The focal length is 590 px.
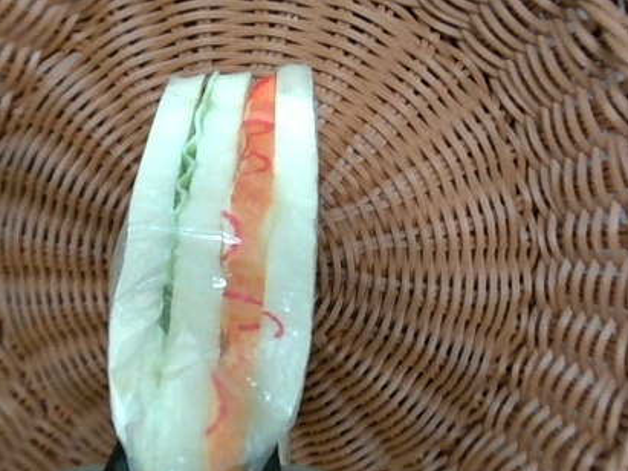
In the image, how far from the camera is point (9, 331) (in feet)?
0.764

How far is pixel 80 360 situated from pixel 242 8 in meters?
0.152

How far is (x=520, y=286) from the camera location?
232 millimetres

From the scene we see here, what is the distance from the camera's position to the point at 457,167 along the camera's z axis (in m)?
0.222

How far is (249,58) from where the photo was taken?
21.8cm

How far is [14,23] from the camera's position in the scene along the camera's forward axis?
0.198 metres

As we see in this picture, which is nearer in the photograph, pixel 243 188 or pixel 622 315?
pixel 243 188

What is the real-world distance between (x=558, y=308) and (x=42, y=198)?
199 mm

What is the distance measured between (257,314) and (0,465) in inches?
6.02

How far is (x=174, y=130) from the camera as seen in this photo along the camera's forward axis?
164mm

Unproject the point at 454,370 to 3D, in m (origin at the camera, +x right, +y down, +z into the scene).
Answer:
(0.054, 0.052, 0.234)

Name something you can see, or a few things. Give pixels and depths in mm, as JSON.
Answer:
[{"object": "sandwich", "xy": [214, 364], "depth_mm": 136}]

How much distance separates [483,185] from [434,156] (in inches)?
0.82

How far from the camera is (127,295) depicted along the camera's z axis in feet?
0.464

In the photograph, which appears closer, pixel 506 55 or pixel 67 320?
pixel 506 55

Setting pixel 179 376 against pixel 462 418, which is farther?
pixel 462 418

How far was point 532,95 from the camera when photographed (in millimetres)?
210

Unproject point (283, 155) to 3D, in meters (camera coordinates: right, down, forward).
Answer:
(-0.009, -0.022, 0.161)
